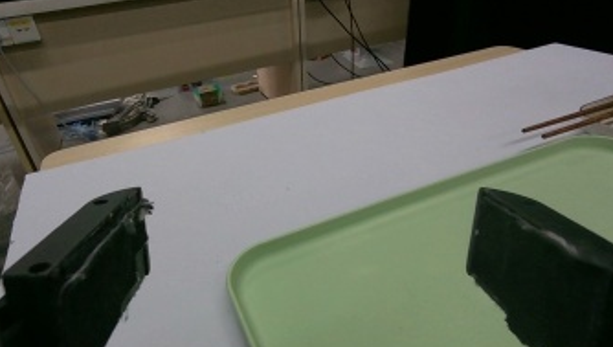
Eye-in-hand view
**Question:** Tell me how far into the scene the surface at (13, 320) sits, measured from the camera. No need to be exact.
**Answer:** 0.06 m

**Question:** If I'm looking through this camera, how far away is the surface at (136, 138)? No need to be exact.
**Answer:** 0.51 m

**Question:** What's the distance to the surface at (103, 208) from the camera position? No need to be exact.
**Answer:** 0.08 m

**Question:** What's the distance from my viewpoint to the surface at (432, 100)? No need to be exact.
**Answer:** 0.52 m

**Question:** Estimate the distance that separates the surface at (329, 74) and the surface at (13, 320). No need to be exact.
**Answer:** 2.35 m

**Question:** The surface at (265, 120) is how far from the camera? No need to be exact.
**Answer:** 0.49 m

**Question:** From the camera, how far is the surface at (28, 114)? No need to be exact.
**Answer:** 1.47 m

